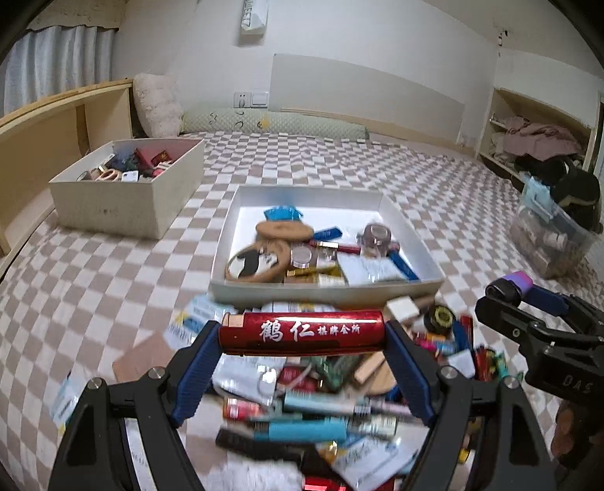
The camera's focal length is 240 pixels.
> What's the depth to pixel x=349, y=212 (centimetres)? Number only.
50.9
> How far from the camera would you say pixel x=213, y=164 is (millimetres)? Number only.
664
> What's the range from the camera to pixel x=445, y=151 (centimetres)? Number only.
116.9
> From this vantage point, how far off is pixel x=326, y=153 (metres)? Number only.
0.823
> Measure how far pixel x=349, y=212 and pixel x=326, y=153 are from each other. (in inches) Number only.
16.1
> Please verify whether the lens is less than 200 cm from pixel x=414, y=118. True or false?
True
